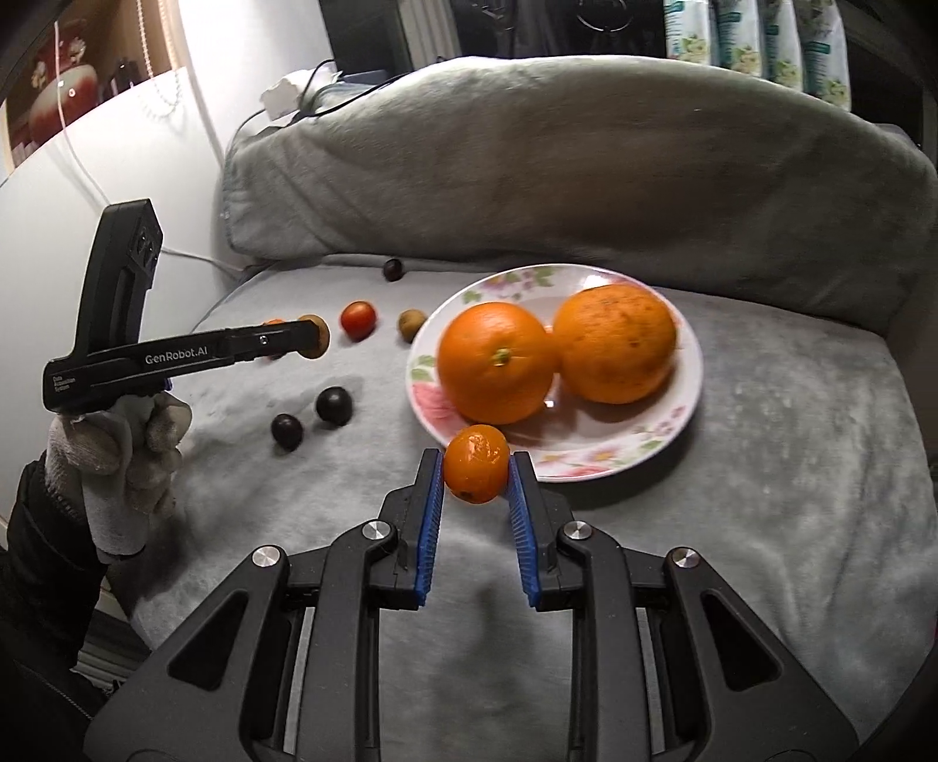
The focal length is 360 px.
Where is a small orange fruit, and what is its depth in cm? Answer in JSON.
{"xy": [476, 453], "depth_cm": 11.9}
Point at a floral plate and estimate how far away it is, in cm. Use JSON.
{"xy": [578, 440], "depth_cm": 19.0}
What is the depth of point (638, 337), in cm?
16.7
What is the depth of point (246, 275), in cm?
46.4
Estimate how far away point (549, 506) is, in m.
0.091
